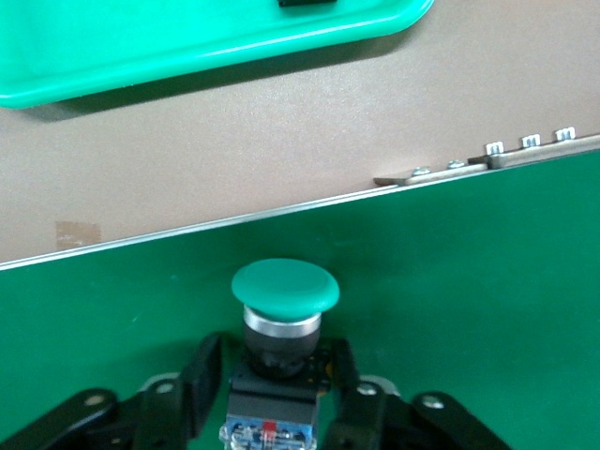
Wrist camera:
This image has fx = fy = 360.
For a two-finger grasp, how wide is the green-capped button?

3.8cm

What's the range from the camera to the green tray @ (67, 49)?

20.7cm

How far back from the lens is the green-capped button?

12.8cm

